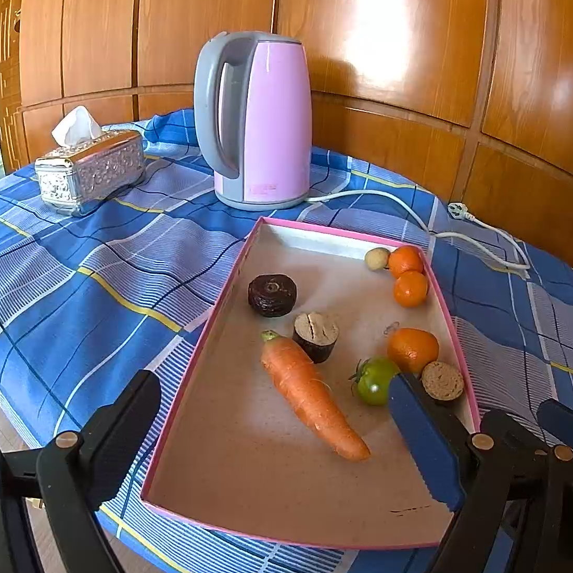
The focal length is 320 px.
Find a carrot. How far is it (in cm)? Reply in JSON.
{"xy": [310, 395], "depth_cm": 18.4}
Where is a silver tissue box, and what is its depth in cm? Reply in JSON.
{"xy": [89, 172], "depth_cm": 40.7}
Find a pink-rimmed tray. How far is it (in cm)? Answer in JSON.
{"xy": [197, 361], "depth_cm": 19.8}
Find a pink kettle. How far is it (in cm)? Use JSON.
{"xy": [258, 122], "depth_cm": 36.1}
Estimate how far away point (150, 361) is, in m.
0.218
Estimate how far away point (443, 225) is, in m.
0.453
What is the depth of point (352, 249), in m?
0.349
